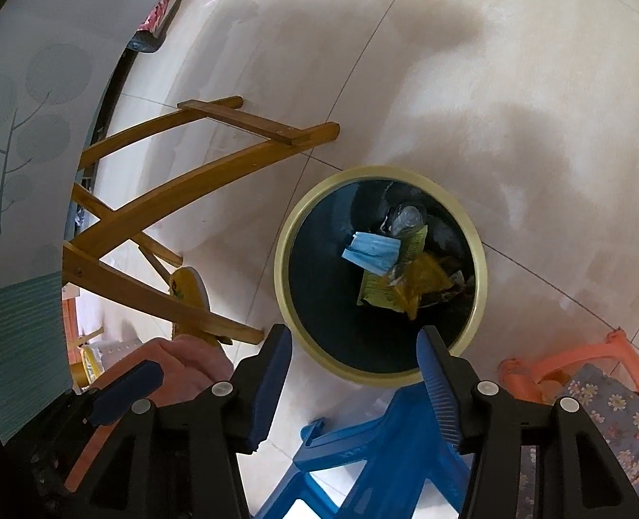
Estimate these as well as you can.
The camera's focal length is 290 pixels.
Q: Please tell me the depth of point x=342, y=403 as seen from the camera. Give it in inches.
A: 26in
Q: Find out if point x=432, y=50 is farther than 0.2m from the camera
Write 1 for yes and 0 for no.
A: 1
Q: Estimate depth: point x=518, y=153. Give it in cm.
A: 41cm
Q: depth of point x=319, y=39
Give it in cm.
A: 60cm
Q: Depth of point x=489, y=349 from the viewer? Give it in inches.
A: 18in
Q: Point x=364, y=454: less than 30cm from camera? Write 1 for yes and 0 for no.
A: 0
